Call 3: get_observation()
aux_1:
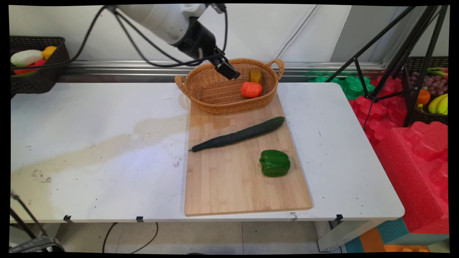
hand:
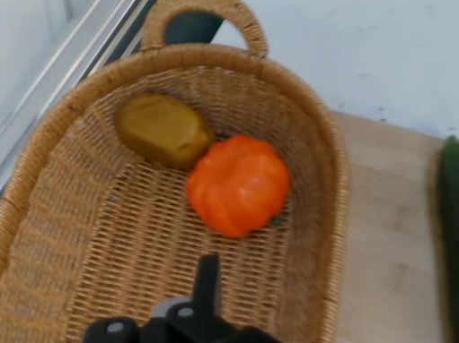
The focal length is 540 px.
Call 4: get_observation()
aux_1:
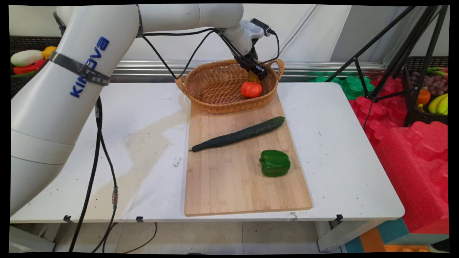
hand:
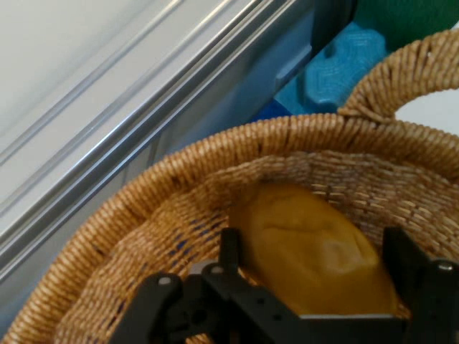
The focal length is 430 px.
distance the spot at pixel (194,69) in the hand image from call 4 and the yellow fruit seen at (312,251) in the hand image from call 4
20.6 centimeters.
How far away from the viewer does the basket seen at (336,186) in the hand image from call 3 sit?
38.3 centimeters.
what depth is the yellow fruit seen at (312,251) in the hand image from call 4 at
16.4 centimeters.
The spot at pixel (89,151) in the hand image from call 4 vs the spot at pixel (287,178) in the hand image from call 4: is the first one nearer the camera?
No.
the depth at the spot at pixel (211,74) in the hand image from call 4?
35.3 centimeters.
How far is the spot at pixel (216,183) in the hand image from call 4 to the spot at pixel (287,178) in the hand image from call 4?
3.6 centimeters.
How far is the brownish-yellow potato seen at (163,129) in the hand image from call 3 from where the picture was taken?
44.0 centimeters.
